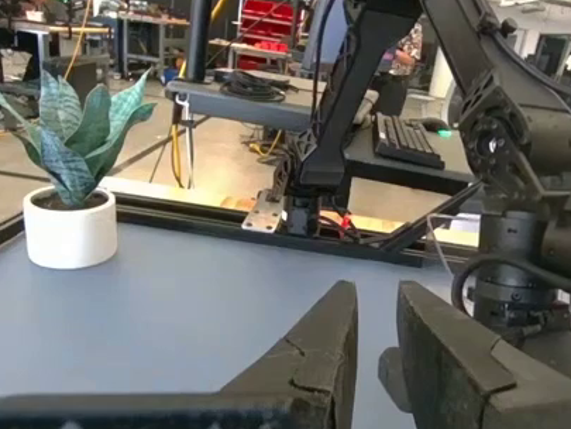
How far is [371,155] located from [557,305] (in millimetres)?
774

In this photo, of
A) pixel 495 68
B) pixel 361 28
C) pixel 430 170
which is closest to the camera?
pixel 495 68

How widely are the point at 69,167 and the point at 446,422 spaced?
0.54 meters

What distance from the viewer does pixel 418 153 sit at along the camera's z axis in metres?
0.97

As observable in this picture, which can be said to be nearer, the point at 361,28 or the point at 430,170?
the point at 361,28

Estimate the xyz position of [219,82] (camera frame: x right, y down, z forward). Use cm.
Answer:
(-15.7, -32.0, 113.8)

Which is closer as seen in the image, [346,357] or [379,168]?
[346,357]

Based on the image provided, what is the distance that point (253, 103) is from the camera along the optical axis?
1.02m

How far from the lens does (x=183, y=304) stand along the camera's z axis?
0.52 m

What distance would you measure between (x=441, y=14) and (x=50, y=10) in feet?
16.33

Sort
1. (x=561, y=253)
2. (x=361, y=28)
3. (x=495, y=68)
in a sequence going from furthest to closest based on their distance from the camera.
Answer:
(x=361, y=28)
(x=495, y=68)
(x=561, y=253)

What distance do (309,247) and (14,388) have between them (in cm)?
39.0

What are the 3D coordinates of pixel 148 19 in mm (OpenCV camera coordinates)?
(-1456, -2104, 5119)

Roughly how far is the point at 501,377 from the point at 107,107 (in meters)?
0.53

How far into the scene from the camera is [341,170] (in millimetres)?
644

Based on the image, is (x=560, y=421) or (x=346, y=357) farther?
(x=346, y=357)

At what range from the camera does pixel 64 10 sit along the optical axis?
4663 mm

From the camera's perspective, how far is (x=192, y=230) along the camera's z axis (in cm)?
68.9

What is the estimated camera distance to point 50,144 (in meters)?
0.51

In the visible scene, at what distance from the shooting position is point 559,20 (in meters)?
4.15

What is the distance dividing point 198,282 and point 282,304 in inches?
4.21

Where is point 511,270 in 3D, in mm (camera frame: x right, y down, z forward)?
(145, 36, 277)

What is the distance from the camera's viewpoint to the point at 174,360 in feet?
1.43
